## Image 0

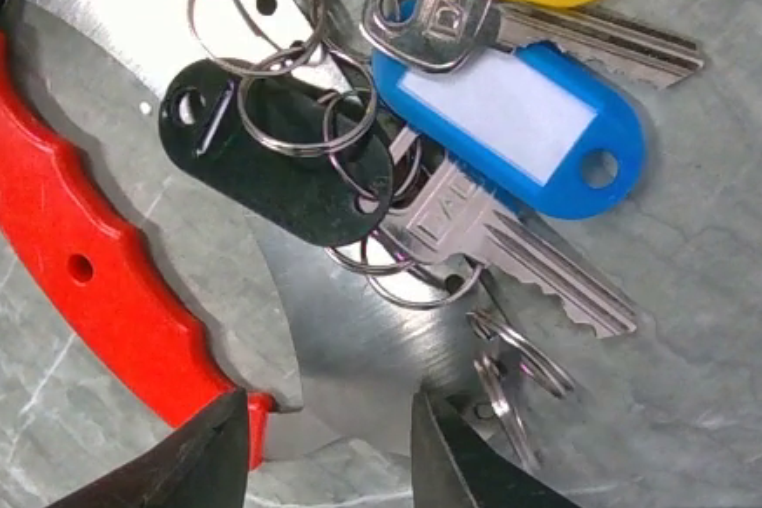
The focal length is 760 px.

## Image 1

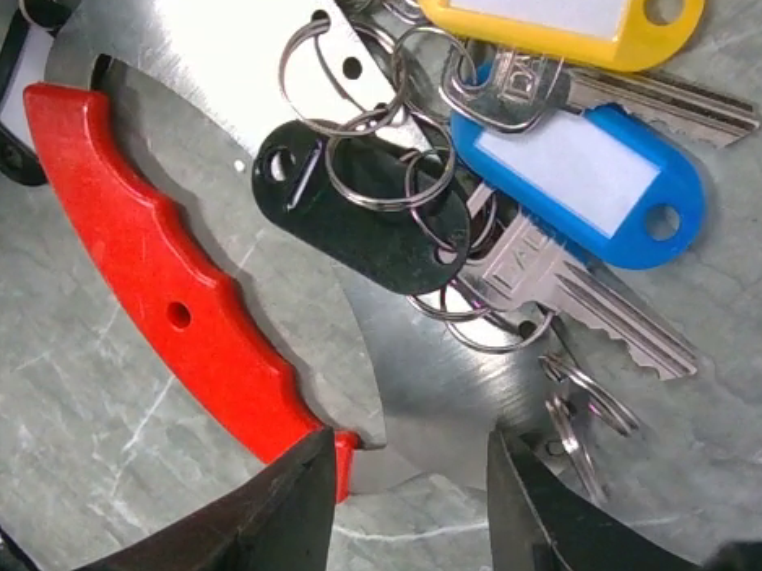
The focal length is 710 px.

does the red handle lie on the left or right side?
left
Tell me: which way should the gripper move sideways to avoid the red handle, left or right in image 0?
right
